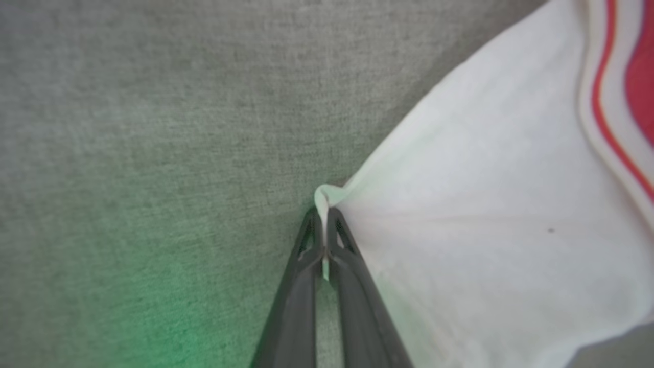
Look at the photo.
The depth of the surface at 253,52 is 3.1 inches.
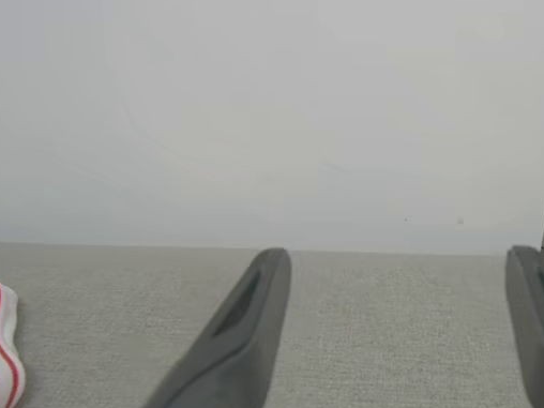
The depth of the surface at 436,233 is 24.5 inches.
